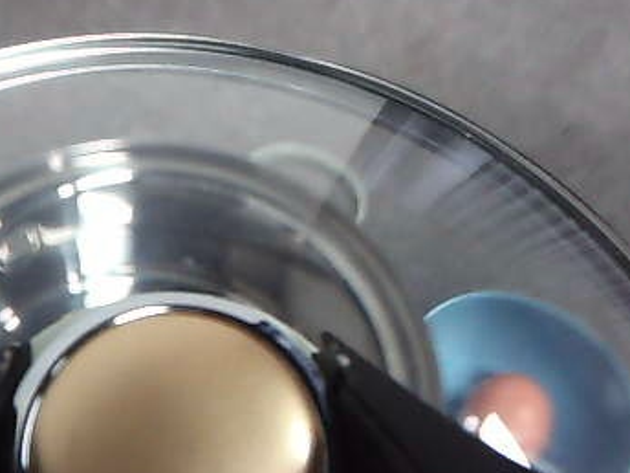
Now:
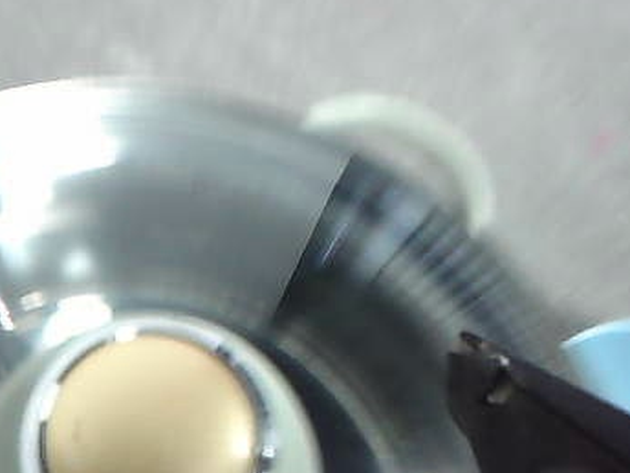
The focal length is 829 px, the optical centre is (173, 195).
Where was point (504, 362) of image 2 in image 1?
on the gripper
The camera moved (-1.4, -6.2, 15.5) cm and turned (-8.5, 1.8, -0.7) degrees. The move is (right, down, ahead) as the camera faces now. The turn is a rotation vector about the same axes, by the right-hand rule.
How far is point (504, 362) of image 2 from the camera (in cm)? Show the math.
In image 1: it moves with the camera, so can't triangulate
Depth ~ 11.7 cm
